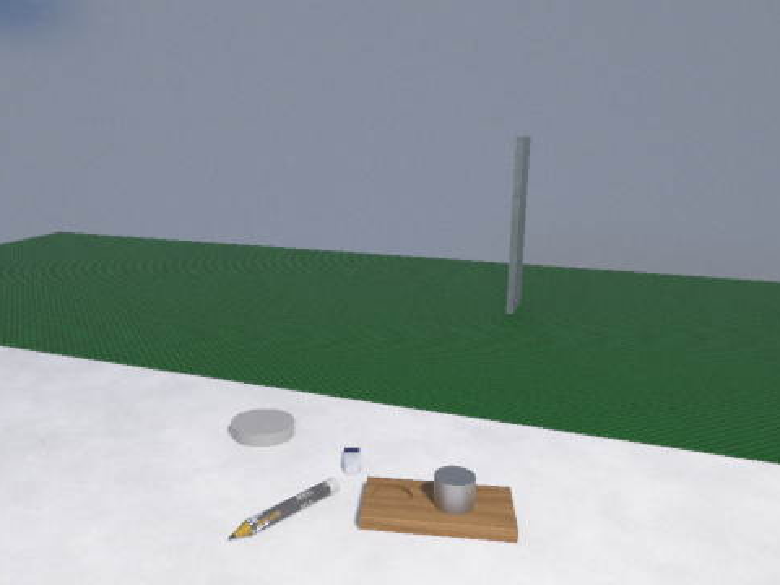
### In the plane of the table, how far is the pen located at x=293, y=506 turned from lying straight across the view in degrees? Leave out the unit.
50

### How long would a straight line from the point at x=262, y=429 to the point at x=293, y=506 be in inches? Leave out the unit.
5

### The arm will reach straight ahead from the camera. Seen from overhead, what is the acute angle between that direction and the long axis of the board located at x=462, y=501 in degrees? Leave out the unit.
86

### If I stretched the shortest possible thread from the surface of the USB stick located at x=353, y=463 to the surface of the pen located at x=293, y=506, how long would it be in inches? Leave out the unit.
1

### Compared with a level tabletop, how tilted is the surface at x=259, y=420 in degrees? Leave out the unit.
0

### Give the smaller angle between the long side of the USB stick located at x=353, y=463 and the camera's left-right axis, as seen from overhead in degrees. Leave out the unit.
87

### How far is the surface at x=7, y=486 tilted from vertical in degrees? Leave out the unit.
90

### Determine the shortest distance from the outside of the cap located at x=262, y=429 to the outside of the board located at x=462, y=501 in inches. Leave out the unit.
4

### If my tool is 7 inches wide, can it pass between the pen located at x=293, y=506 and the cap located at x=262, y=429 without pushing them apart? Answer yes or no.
No.

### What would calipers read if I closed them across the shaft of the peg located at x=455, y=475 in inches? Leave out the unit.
1

